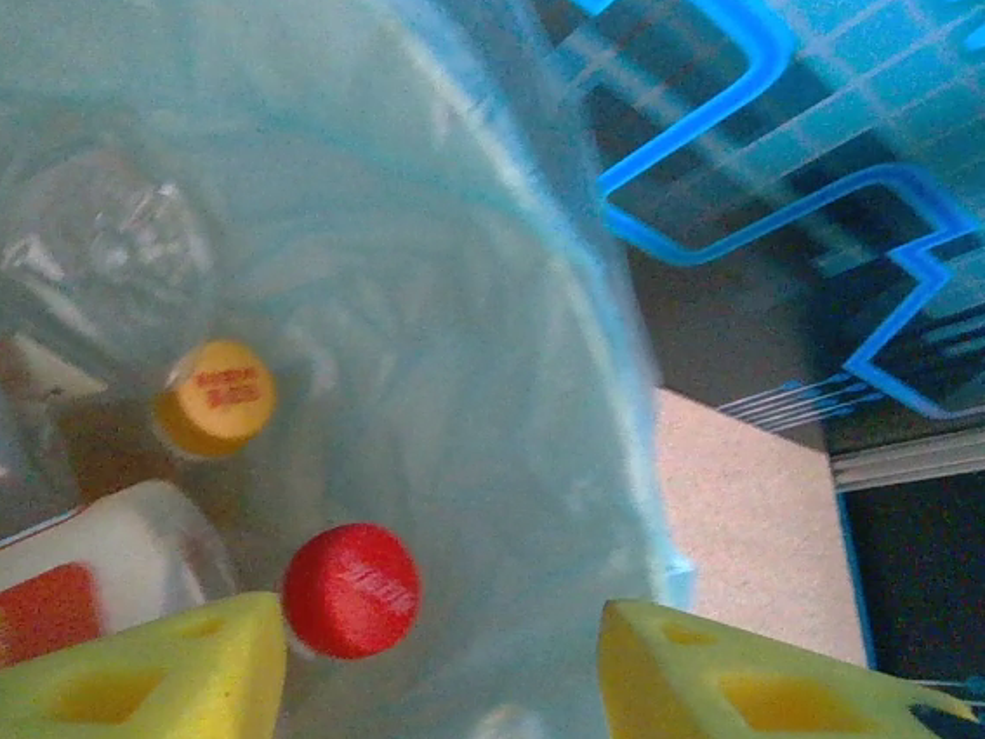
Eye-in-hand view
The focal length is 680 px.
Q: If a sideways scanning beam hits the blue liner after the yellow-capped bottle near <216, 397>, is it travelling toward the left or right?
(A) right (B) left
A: (A)
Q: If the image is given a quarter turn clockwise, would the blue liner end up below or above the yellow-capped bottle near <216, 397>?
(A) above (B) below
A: (B)
